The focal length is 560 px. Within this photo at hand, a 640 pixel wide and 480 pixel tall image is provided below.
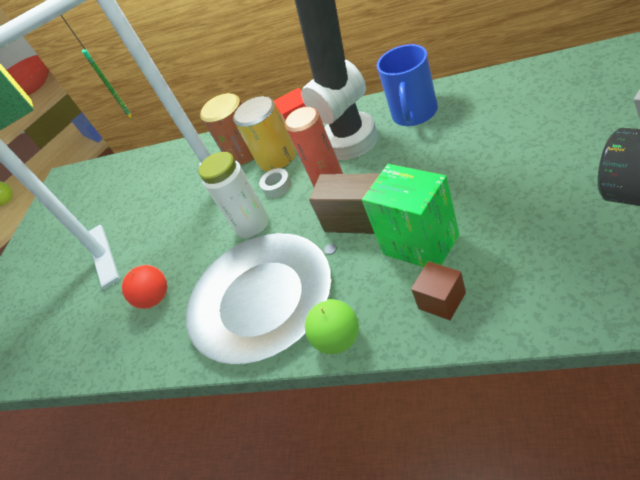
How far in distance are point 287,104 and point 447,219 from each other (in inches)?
16.81

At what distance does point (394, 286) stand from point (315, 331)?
13.4cm

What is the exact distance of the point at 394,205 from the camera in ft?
2.177

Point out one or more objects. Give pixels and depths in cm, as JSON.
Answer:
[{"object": "can", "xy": [265, 133], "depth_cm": 90.6}, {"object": "jar", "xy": [233, 194], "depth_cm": 80.6}]

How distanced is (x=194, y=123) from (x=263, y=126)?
544 millimetres

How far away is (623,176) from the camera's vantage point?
20.68 inches

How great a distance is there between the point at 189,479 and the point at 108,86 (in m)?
1.161

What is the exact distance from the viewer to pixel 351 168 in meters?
0.908

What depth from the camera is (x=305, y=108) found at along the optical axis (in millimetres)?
820

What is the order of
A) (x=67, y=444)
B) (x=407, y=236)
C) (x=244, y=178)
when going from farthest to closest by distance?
(x=67, y=444), (x=244, y=178), (x=407, y=236)

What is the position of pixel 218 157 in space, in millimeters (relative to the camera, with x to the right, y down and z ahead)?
(-147, -120, 806)

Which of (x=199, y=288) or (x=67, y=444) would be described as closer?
(x=199, y=288)

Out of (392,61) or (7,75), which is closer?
(7,75)

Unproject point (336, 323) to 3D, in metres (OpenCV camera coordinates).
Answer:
(0.019, 0.098, 0.650)

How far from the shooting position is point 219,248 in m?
0.887

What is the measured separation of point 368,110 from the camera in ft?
3.265

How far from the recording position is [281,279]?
795mm

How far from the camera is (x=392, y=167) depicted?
70.8cm
